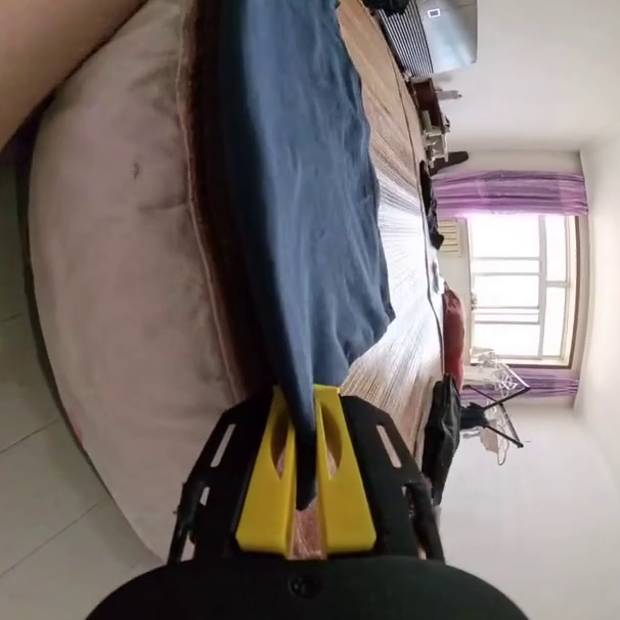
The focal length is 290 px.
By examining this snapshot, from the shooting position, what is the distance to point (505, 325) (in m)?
4.303

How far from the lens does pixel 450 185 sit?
156.59 inches

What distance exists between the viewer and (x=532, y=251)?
3862 millimetres

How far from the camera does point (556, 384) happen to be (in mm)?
3775

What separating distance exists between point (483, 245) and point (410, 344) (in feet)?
14.746

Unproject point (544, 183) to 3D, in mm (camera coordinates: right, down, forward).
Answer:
(3537, -2085, 3345)

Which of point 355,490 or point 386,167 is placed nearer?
point 355,490

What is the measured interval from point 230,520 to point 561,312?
5.715 metres

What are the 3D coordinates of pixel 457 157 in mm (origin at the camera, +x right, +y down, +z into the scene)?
(2260, -2453, 3863)

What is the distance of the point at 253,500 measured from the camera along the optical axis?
60 millimetres

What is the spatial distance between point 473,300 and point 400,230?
4.494m

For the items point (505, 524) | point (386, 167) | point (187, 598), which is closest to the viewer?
point (187, 598)

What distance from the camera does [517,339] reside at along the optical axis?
425.3 centimetres

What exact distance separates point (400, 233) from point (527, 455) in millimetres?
4229

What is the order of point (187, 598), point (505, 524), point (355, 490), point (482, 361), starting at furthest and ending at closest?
point (482, 361) → point (505, 524) → point (355, 490) → point (187, 598)

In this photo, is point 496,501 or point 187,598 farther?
point 496,501

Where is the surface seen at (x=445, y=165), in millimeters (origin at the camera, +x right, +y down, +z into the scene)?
(2079, -2320, 3965)

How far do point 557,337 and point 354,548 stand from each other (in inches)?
227.68

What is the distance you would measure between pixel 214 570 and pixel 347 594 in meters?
0.026

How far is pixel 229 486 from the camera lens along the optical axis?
6.3 cm

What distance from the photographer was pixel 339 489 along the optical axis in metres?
0.064

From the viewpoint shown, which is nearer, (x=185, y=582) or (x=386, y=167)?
(x=185, y=582)

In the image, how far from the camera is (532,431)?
11.239ft
